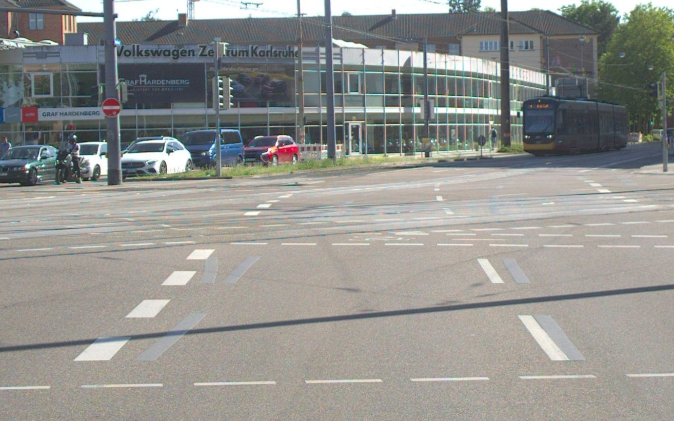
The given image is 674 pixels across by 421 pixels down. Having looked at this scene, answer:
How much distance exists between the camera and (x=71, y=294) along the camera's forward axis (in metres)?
17.3

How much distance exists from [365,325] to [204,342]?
1.71m

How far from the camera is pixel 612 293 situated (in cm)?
1726

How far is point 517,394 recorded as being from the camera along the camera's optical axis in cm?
1091

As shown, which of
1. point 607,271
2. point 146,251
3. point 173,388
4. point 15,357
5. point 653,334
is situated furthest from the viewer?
point 146,251

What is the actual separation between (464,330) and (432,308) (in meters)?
1.53

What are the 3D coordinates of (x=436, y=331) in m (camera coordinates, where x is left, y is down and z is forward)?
(-0.80, 0.97, 14.24)

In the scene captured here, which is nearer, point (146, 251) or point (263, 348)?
point (263, 348)

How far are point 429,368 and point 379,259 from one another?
8912mm

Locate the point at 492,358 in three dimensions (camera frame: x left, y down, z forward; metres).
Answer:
(-1.10, 1.04, 12.49)

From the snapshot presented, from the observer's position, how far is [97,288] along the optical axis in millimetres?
17905

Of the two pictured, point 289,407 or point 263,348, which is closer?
point 289,407

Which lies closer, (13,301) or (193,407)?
(193,407)

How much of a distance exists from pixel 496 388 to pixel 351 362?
1.59 meters

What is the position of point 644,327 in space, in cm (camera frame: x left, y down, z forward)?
(-254, 96, 1452)

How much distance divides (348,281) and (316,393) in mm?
7640

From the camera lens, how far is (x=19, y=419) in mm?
9923

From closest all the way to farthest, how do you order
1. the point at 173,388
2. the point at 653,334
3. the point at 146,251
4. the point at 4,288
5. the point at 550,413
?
the point at 550,413, the point at 173,388, the point at 653,334, the point at 4,288, the point at 146,251

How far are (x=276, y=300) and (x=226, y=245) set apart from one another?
6.35m

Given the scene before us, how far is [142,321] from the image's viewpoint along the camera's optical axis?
1505 centimetres

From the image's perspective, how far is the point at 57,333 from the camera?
46.8 feet

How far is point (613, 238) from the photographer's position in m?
24.2

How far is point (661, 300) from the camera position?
16.7 metres
